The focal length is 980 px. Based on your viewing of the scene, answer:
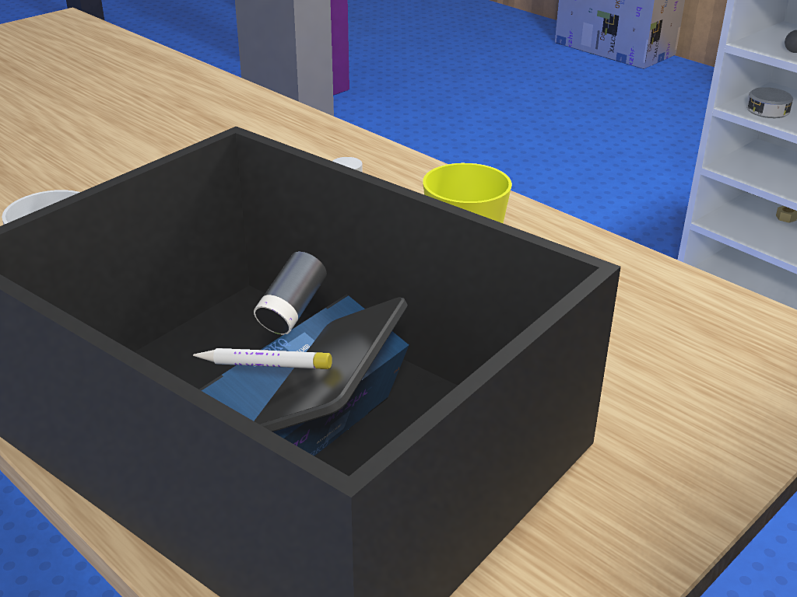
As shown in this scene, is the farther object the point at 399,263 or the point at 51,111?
the point at 51,111

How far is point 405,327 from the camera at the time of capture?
872 mm

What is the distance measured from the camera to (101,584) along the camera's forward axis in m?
1.474

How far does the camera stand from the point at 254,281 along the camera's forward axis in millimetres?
985

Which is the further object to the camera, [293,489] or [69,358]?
[69,358]

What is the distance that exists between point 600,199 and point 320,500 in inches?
83.25

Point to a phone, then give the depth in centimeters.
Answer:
(345, 370), 66.4 centimeters

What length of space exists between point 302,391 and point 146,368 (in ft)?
0.368

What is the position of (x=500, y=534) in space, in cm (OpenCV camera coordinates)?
(7.4, 17.1, 70.7)

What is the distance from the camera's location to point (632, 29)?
10.868 ft

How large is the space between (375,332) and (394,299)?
5.5cm

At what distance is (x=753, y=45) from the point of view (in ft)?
6.260

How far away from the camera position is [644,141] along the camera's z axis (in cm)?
284.2

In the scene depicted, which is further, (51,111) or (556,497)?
(51,111)

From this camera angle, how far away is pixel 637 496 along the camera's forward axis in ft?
2.480

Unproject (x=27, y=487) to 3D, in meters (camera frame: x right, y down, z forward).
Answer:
(-0.292, 0.149, 0.770)

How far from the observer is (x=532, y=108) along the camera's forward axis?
304.7cm

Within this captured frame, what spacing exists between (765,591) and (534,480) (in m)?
0.928
